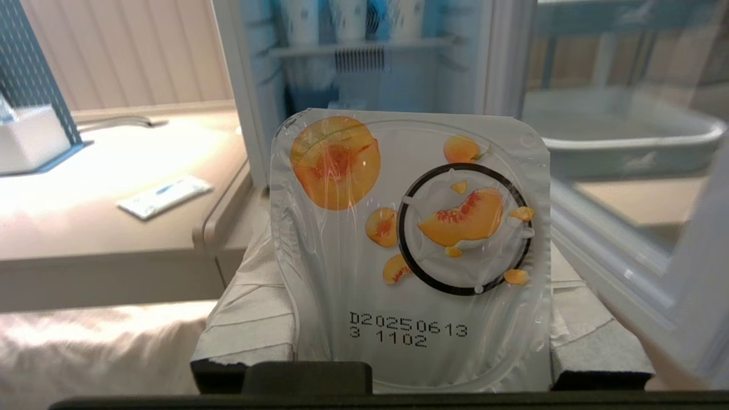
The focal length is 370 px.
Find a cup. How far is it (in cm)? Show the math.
Location: (348, 30)
Opposite edges: (332, 21), (365, 21)
Apparent size = 365 − 332 = 33 px
Physical size ≈ 5.6 cm
Distance from the camera = focal length × physical size / apparent size = 370 × 5.6 / 33 = 62.8 cm
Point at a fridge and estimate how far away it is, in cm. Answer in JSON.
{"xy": [462, 69], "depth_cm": 56.4}
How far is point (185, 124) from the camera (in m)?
0.99
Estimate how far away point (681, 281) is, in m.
0.26
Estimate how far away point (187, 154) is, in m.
0.79
